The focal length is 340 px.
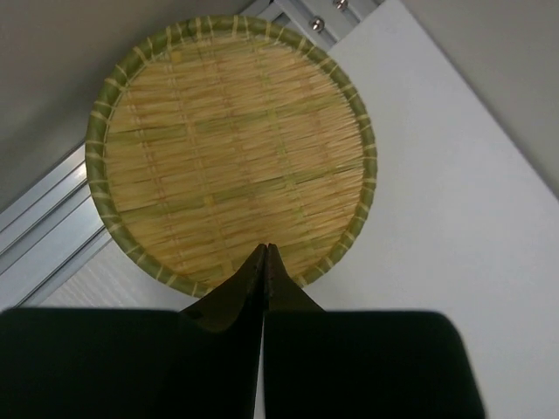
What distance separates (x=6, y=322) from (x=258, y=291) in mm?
64

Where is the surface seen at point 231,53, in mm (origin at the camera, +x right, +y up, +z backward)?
(-31, 101, -216)

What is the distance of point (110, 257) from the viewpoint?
0.208 m

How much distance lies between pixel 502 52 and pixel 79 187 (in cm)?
30.2

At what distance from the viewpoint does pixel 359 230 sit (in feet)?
0.724

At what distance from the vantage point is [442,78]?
0.273 m

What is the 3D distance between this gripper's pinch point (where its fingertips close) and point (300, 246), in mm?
69

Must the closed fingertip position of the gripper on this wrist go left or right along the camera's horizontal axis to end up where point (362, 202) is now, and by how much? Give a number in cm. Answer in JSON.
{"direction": "right", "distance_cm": 6.0}

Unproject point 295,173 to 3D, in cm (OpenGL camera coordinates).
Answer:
(1.0, 2.5, -22.0)

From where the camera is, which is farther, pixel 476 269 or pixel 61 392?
pixel 476 269

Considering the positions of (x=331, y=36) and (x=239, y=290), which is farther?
(x=331, y=36)

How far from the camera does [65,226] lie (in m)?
0.207

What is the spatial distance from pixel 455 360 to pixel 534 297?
0.322 metres

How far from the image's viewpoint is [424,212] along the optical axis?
26.1 cm

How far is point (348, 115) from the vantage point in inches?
9.02

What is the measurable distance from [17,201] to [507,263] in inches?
14.05

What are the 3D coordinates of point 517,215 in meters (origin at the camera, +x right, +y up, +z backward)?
(0.198, -0.002, -0.282)

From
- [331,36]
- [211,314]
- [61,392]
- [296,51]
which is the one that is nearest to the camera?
[61,392]

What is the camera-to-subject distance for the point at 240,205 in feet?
0.691

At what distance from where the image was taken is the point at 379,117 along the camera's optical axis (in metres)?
0.257

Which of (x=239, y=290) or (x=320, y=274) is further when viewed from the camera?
(x=320, y=274)

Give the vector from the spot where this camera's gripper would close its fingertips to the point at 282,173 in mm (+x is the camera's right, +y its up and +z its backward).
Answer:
(8, 42, -69)

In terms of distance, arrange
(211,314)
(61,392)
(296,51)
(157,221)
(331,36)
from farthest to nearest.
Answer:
1. (331,36)
2. (296,51)
3. (157,221)
4. (211,314)
5. (61,392)

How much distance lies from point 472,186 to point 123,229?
0.846ft

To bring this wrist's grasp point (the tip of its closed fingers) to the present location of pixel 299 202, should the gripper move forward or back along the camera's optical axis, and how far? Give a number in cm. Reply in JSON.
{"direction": "forward", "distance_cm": 7.0}

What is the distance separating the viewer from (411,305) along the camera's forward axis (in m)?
0.254

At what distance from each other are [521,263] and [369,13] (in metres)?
0.237
